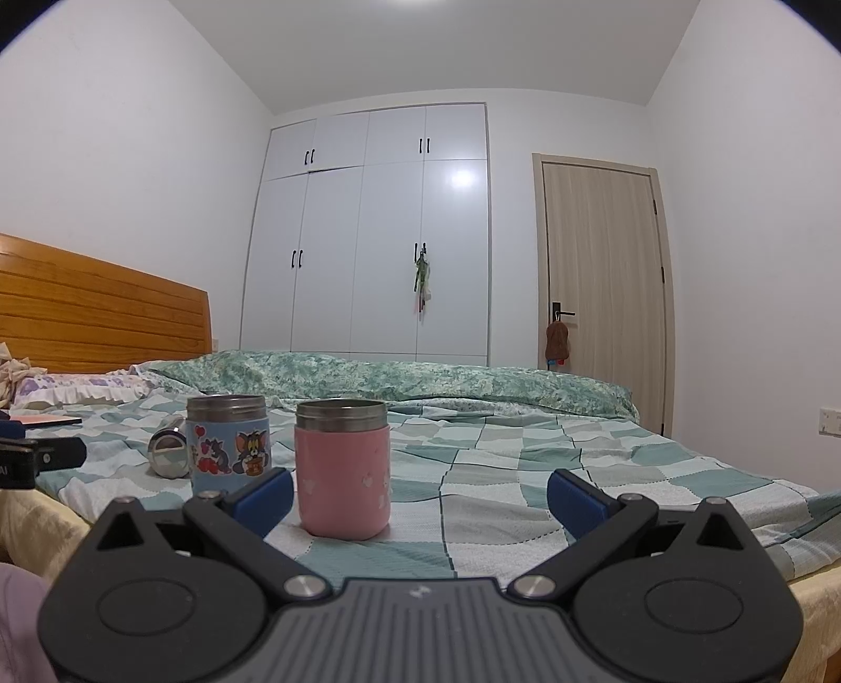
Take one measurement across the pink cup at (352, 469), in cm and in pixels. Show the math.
Physical span ~ 7.9 cm
Edge pixels: (296, 469), (390, 469)
Apparent span = 390 - 296 = 94 px
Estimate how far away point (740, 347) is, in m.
1.47
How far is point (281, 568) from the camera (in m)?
0.06
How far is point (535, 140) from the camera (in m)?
2.32
